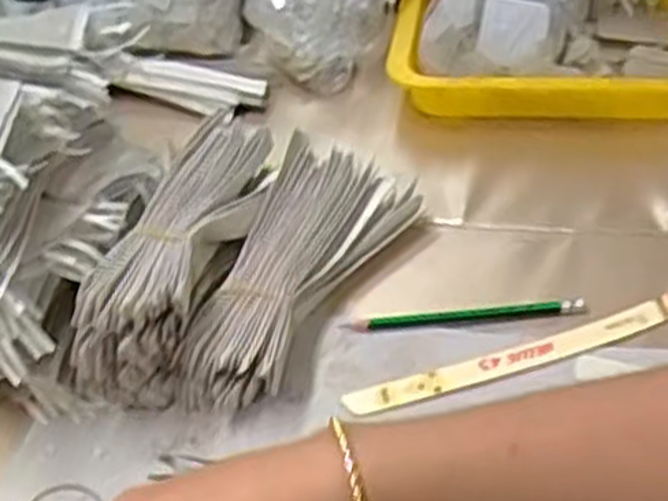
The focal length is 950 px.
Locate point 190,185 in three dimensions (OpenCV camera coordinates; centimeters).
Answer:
(-9.0, -4.1, 59.4)

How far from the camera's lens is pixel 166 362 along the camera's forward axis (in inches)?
21.14

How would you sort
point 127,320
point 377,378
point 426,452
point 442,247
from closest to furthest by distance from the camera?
1. point 426,452
2. point 127,320
3. point 377,378
4. point 442,247

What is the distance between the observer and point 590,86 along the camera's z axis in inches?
27.80

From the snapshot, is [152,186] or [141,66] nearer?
[152,186]

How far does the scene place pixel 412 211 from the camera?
25.45 inches

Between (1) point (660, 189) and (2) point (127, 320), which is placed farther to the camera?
(1) point (660, 189)

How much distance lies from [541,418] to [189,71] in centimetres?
49.8

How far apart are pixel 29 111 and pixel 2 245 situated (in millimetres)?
81

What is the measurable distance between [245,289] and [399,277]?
107 millimetres

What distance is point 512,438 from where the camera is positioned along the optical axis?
362mm

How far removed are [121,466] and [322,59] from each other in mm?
394

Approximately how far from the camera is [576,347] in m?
0.550

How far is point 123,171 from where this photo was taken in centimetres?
57.0

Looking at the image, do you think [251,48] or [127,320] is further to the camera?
[251,48]

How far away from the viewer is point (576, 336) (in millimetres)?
559

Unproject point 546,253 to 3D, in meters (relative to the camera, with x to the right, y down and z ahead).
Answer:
(0.139, 0.002, 0.624)

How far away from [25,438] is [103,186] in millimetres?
153

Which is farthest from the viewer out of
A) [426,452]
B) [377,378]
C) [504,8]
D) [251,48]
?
[251,48]

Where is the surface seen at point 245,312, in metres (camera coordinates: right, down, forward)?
(-0.050, 0.036, 0.540)

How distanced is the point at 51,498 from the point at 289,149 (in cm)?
27.4

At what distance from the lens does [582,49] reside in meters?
0.746

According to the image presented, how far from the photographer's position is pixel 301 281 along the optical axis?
57.9cm
